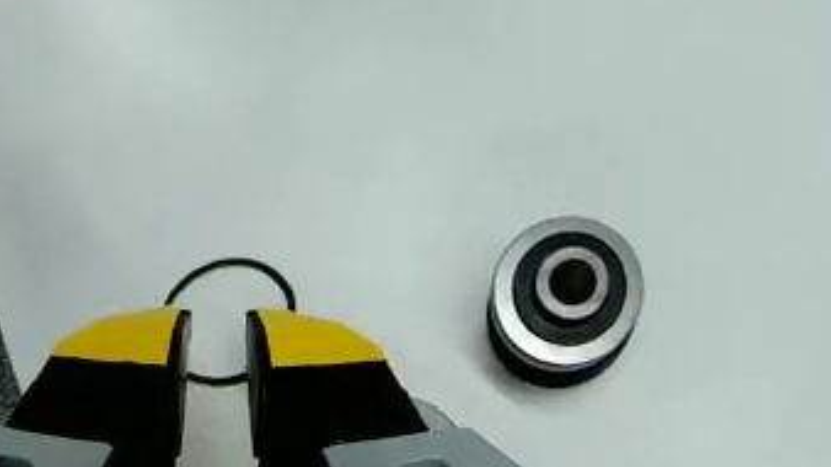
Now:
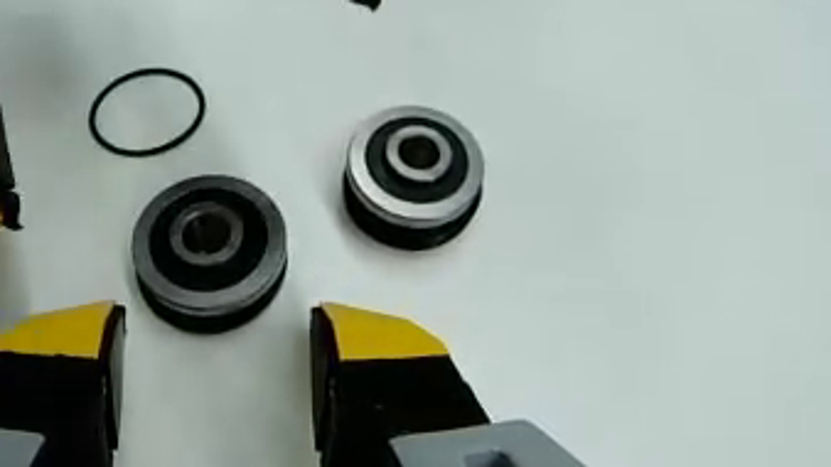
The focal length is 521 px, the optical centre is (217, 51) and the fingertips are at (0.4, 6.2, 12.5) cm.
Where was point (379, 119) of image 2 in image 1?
[522, 245]
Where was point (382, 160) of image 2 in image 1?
[532, 300]
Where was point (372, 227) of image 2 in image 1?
[535, 376]
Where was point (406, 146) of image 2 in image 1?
[558, 276]
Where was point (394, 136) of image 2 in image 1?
[543, 266]
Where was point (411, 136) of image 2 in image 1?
[562, 262]
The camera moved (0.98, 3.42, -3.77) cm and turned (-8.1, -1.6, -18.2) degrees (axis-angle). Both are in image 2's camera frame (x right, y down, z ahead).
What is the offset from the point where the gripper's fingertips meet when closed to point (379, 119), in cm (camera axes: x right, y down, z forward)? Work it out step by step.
In image 1: (522, 245)
Lens distortion: too large to triangulate
Estimated depth ≈ 15.3 cm
Right of the camera ≈ 4.9 cm
Down from the camera ≈ 2.1 cm
From the fingertips = (right, down, depth) − fingertips = (4.9, 2.1, 15.3) − (0.4, 6.2, 12.5) = (4.5, -4.1, 2.8) cm
If I closed now, would that point be between the fingertips? no
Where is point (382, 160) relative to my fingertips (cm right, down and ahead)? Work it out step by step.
In image 1: (532, 300)
Lens distortion: too large to triangulate
Estimated depth ≈ 14.1 cm
Right of the camera ≈ 4.7 cm
Down from the camera ≈ 3.1 cm
From the fingertips = (right, down, depth) − fingertips = (4.7, 3.1, 14.1) − (0.4, 6.2, 12.5) = (4.3, -3.1, 1.6) cm
If I closed now, would that point be between the fingertips? no
